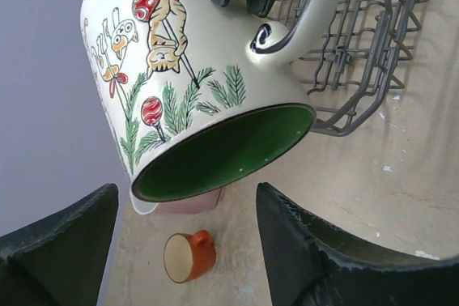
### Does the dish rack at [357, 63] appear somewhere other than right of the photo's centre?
no

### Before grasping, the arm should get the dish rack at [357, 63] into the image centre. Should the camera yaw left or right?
right

